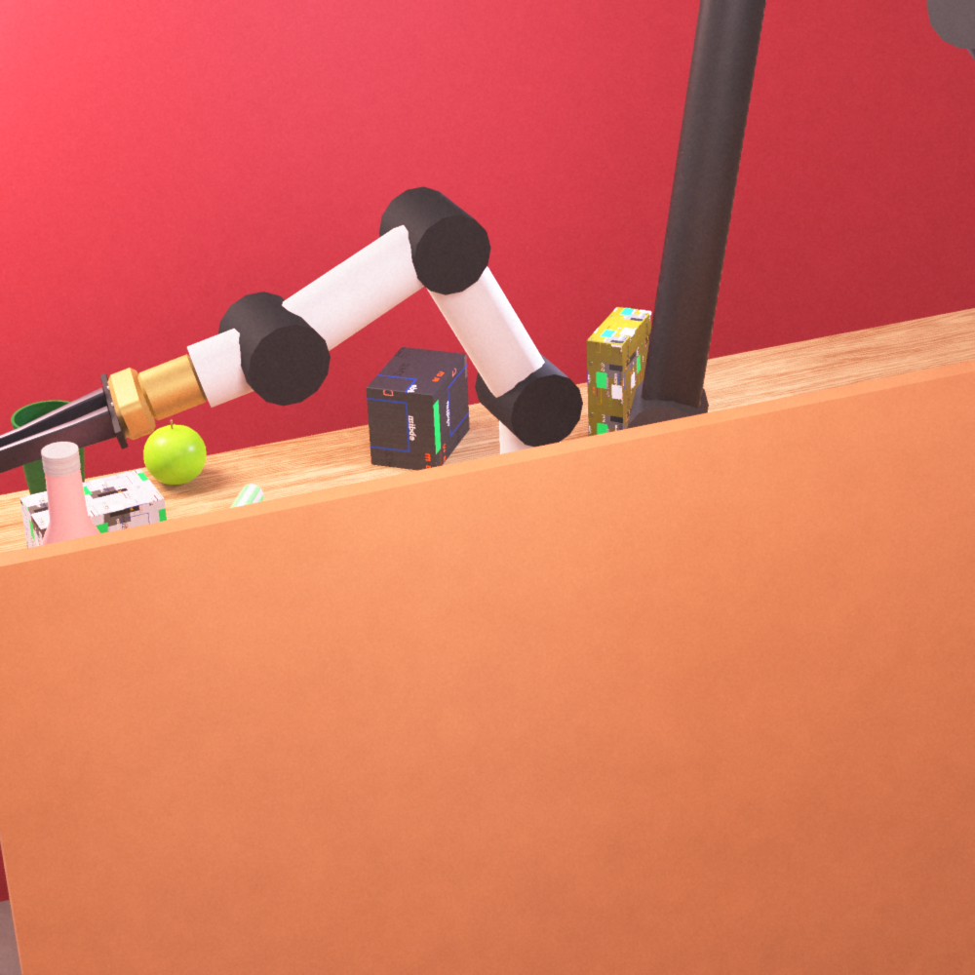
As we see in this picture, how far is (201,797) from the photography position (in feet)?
6.408

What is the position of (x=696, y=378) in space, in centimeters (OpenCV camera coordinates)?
(19.0, -9.9, 219.0)

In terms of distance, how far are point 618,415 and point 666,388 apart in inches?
9.82

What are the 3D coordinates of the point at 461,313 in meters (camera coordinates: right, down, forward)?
(-0.024, -0.161, 2.221)

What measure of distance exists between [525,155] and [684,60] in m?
0.235

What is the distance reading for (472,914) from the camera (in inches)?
82.86

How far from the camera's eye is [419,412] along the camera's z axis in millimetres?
2529

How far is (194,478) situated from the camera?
2.549m

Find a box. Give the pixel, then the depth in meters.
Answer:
(418, 409), 2.527 meters

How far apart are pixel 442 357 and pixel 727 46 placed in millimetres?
660

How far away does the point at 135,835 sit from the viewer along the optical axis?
6.387 ft

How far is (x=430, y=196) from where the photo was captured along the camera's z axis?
2199 millimetres

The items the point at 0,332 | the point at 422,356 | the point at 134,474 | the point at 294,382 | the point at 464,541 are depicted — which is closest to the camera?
the point at 464,541

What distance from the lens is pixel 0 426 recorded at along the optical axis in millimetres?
2910

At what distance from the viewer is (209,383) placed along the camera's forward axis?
209.5 cm

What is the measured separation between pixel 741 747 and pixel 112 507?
0.675 metres

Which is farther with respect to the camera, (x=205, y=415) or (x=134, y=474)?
(x=205, y=415)
